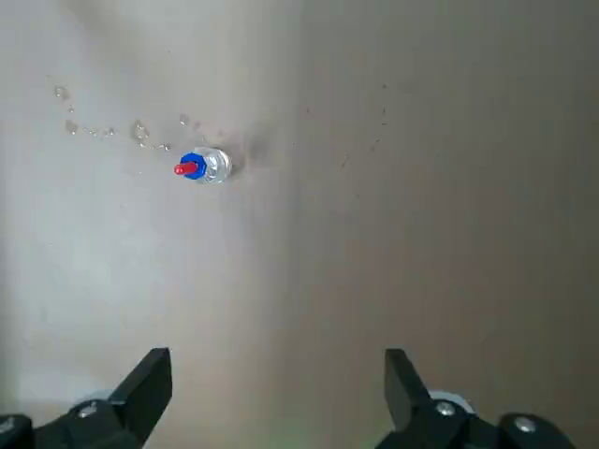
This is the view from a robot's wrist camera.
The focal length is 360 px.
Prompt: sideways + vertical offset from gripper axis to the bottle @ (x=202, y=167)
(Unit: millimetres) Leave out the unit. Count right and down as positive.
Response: -126, -94

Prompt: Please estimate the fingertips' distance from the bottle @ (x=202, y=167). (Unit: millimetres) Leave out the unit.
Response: 382

